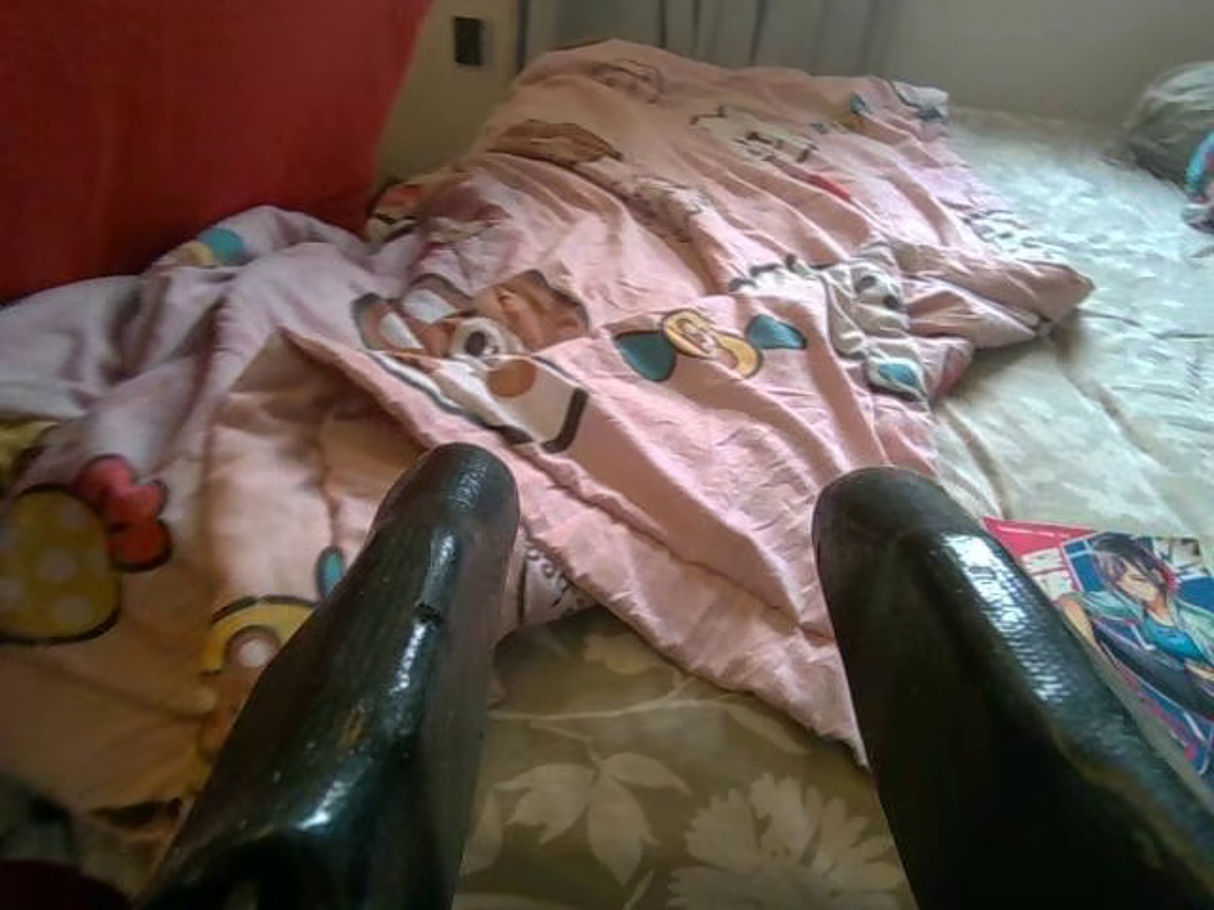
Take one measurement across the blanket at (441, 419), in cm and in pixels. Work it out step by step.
Real span ≈ 61.9 cm
Endpoints: (39, 451), (954, 379)
Span in pixels = √((954 - 39)² + (451 - 379)²) = 918 px
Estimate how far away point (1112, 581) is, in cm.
47.7
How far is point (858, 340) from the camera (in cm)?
60.3
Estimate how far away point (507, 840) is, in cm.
36.4
